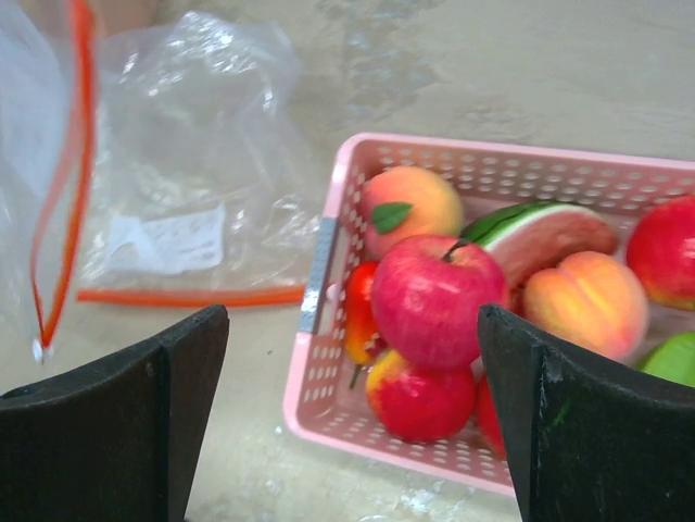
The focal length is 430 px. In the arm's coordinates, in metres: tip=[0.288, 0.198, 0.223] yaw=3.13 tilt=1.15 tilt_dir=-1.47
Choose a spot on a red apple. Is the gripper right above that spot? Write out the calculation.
Red apple: pixel (659, 256)
Spot straight below the gripper: (391, 334)
Offset right in the picture: about 0.160 m
Offset up in the picture: about 0.048 m
Picture right, in the arm's axes = (cos(yaw), sin(yaw)) = (cos(3.13), sin(3.13)) = (-1.000, 0.012)
Picture up, in the arm's axes = (-sin(yaw), cos(yaw)) = (-0.012, -1.000)
Move = offset right * picture right + offset up * picture up = 0.160 * (-1.000, 0.012) + 0.048 * (-0.012, -1.000) = (-0.161, -0.046) m
Target = tip + move = (0.288, 0.198) + (-0.161, -0.046) = (0.127, 0.152) m
Distance to move = sqrt((-0.161)^2 + (-0.046)^2) = 0.167 m
Lined up (within 0.02 m)? 0.167 >= 0.02, so no
